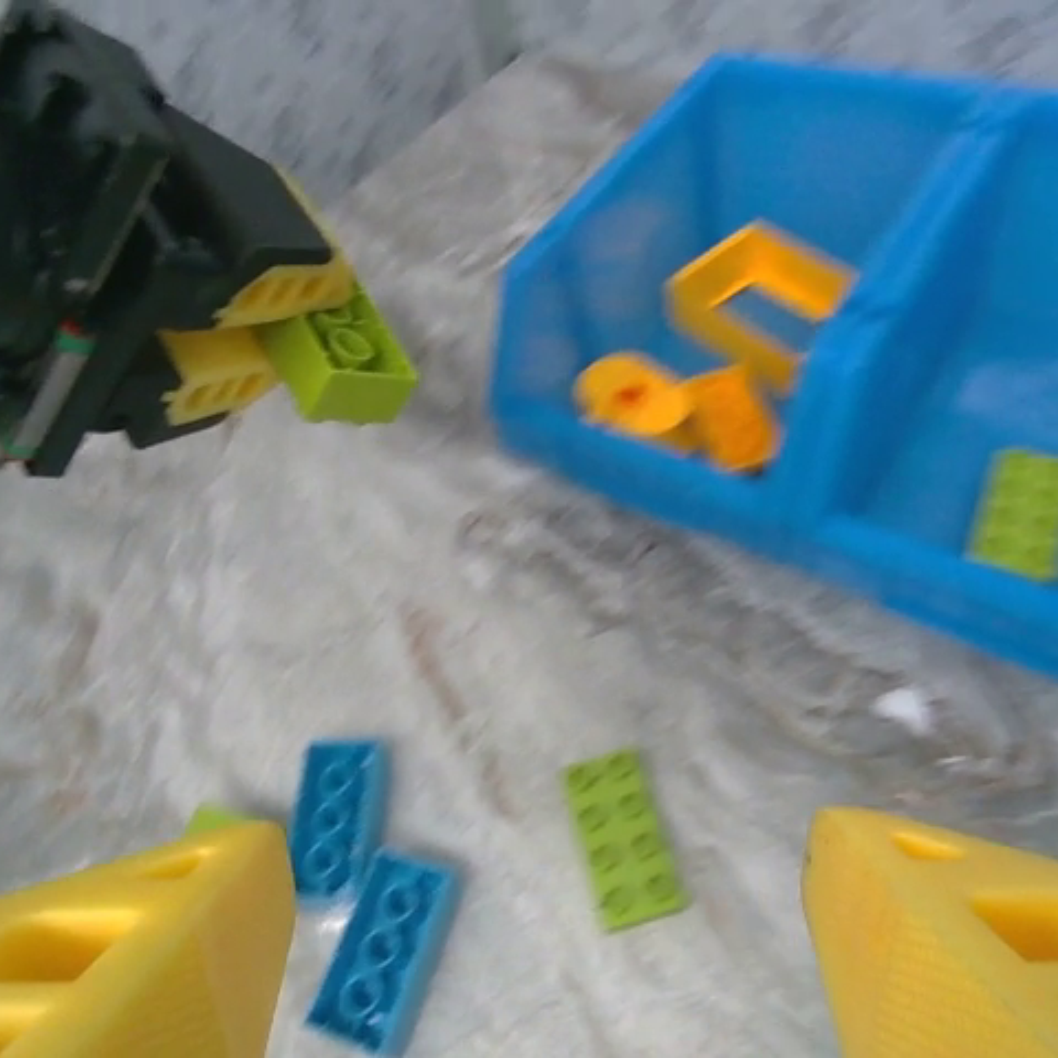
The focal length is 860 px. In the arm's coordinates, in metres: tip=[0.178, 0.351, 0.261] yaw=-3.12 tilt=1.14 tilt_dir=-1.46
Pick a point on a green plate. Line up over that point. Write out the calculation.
Green plate: pixel (622, 838)
Going straight down, the gripper lands: below the picture
Error right in the picture ≈ -0.017 m
Error up in the picture ≈ 0.085 m
Picture right, in the arm's axes = (cos(yaw), sin(yaw)) = (cos(-3.12), sin(-3.12)) = (-1.000, -0.022)
Picture up, in the arm's axes = (-sin(yaw), cos(yaw)) = (0.022, -1.000)
Move = error right · picture right + error up · picture up = -0.017 · (-1.000, -0.022) + 0.085 · (0.022, -1.000) = (0.019, -0.085) m
Target = tip + move = (0.178, 0.351) + (0.019, -0.085) = (0.197, 0.266) m
Distance to move = √(0.019² + (-0.085)²) = 0.087 m
Lined up before moving (within 0.02 m)? 0.087 ≥ 0.02, so no
